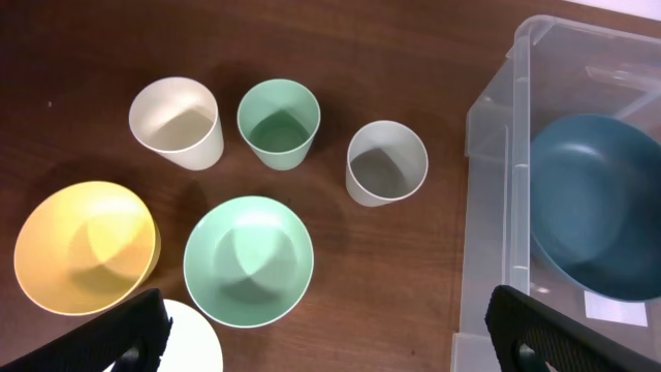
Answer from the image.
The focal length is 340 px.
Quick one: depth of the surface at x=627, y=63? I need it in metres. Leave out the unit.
0.328
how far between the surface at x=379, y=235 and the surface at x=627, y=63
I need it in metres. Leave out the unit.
0.301
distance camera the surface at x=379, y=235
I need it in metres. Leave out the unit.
0.378
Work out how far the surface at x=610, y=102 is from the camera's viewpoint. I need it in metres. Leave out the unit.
0.377
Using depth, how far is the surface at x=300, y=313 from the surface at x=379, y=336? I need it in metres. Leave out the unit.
0.086
